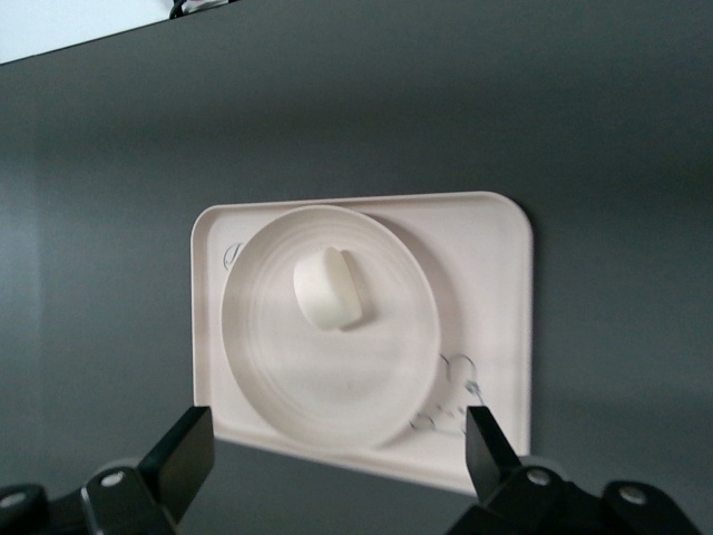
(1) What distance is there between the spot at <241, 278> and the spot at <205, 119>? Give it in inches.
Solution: 6.2 inches
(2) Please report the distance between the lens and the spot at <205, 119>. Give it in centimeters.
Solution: 41.5 centimeters
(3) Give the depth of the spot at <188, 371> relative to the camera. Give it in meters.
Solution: 0.434 meters
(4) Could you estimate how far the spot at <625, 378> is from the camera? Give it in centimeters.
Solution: 29.1 centimeters
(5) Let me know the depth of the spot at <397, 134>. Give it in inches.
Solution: 13.5 inches
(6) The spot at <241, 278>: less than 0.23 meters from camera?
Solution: No
